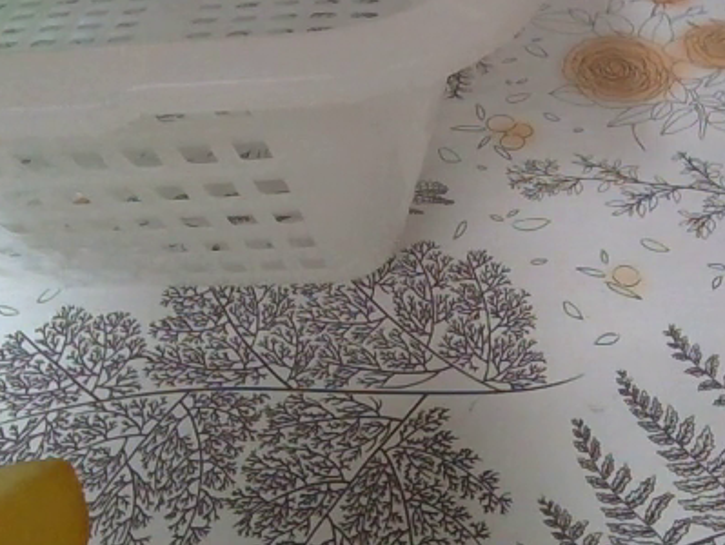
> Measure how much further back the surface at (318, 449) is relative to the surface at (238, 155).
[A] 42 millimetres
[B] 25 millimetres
A
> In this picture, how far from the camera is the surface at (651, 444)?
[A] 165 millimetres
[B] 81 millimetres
A
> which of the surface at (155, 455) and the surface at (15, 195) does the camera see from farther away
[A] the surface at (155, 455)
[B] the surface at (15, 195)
A
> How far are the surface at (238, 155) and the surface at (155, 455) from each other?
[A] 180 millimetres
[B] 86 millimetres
B
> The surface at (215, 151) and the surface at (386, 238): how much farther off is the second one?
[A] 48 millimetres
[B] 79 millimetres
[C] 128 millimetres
A
